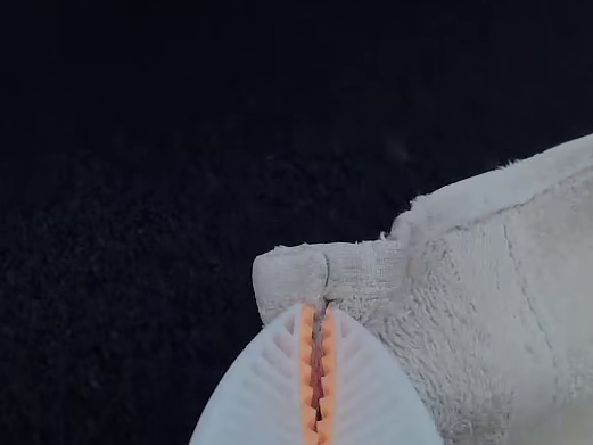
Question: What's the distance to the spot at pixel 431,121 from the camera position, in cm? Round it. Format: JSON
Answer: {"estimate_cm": 29}

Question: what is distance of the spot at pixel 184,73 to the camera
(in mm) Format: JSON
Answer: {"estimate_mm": 287}

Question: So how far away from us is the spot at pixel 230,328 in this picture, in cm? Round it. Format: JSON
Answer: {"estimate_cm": 23}

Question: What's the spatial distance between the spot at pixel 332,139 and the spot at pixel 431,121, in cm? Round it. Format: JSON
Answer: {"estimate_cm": 5}

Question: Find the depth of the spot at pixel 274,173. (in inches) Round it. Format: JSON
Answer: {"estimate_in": 11}

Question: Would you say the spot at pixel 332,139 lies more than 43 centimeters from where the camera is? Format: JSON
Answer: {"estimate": false}

